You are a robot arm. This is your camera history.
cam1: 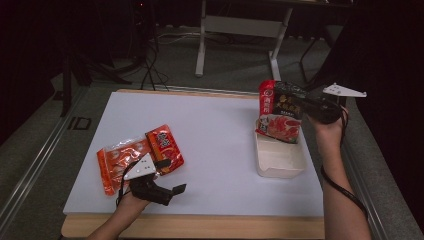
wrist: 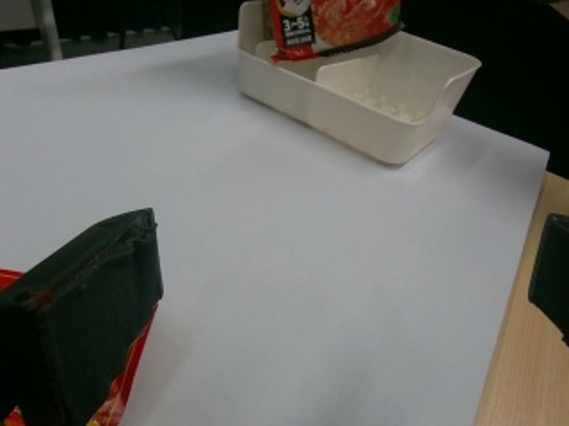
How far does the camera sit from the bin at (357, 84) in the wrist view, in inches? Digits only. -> 17.5
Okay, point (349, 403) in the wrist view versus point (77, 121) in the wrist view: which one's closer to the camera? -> point (349, 403) in the wrist view
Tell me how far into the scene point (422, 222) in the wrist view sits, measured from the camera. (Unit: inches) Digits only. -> 12.1
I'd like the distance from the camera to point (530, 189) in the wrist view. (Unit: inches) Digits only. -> 15.0
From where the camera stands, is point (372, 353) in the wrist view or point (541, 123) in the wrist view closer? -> point (372, 353) in the wrist view
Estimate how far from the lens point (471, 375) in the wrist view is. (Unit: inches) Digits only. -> 8.1
